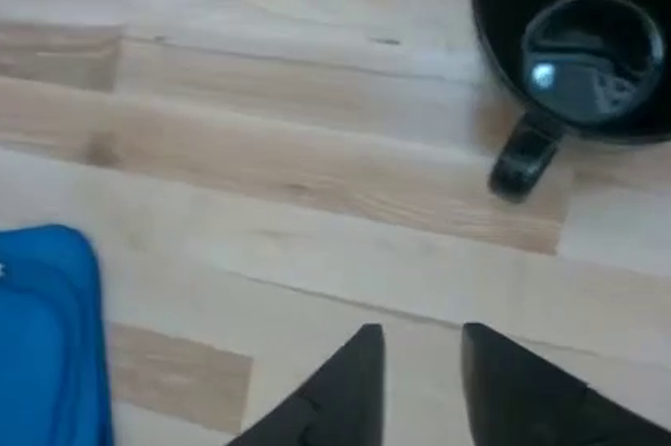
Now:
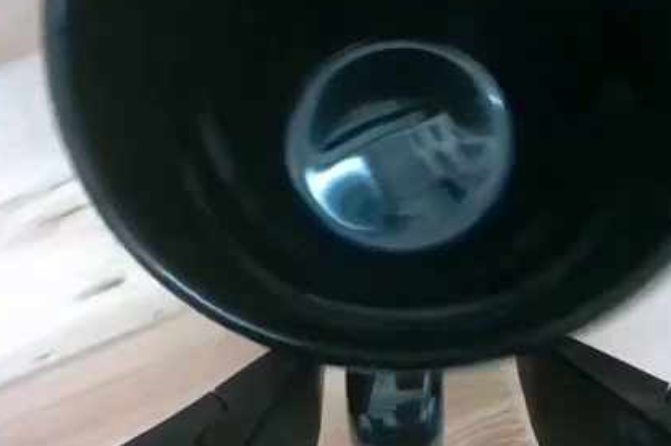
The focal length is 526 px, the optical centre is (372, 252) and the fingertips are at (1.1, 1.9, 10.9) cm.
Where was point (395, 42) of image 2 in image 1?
out of view
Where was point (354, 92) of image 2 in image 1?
[576, 22]
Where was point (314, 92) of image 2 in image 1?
[560, 4]
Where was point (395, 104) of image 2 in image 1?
[598, 40]
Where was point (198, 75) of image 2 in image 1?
out of view
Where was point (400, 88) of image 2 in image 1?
[606, 30]
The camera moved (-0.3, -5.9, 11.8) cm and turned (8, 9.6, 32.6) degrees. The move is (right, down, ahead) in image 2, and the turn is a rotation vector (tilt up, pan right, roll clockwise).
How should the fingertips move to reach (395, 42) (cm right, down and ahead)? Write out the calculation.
In image 1: out of view, so can't triangulate
Depth ≈ 14.9 cm
Right of the camera = (x - centre x) × depth / focal length = (395 - 372) × 14.9 / 526 = 0.7 cm
Down from the camera = (y - centre y) × depth / focal length = (42 - 252) × 14.9 / 526 = -5.9 cm
Offset = (right, down, depth) - fingertips = (0.7, -5.9, 14.9) - (1.1, 1.9, 10.9) = (-0.4, -7.8, 4.0) cm
Is that point where the fingertips would close? no
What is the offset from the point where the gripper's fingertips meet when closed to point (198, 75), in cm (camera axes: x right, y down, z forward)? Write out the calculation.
In image 1: out of view, so can't triangulate
Depth ≈ 11.5 cm
Right of the camera = (x - centre x) × depth / focal length = (198 - 372) × 11.5 / 526 = -3.8 cm
Down from the camera = (y - centre y) × depth / focal length = (75 - 252) × 11.5 / 526 = -3.9 cm
Offset = (right, down, depth) - fingertips = (-3.8, -3.9, 11.5) - (1.1, 1.9, 10.9) = (-4.9, -5.8, 0.6) cm
Is that point where the fingertips would close? no
